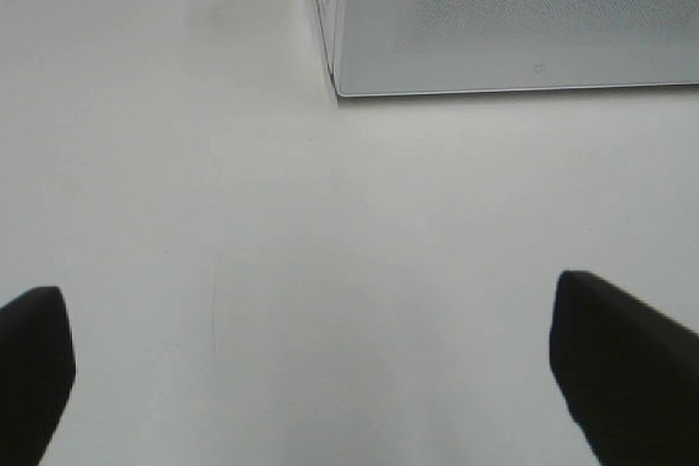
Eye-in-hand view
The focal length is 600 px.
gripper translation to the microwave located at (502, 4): right by 16 centimeters, up by 2 centimeters and forward by 39 centimeters
